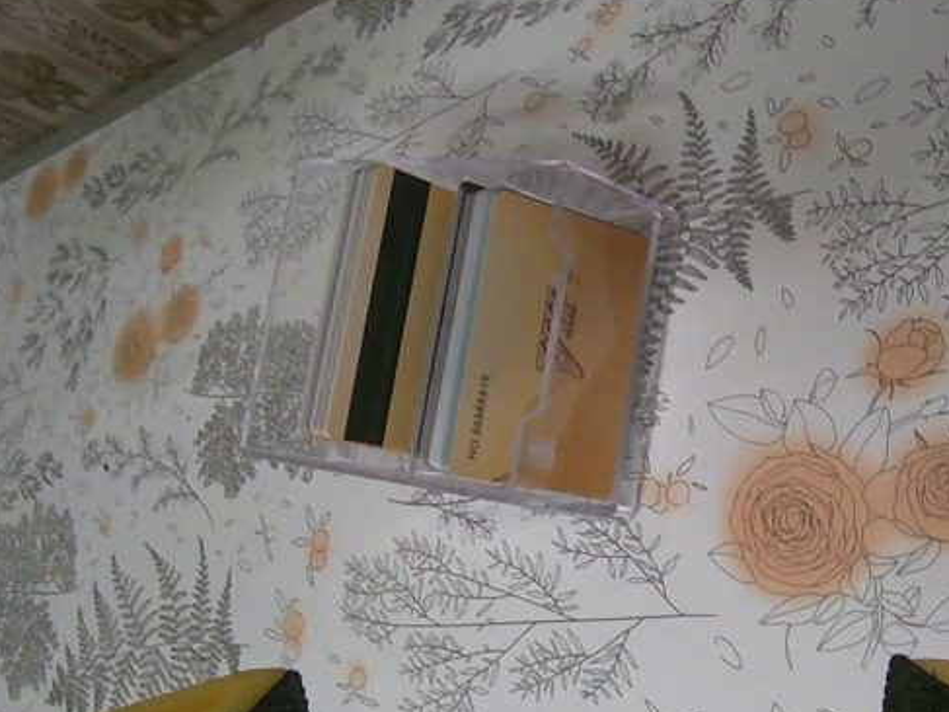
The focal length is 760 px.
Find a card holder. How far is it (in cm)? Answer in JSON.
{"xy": [458, 303], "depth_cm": 22.7}
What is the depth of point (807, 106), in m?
0.24
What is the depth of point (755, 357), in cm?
23.5
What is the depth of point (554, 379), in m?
0.23
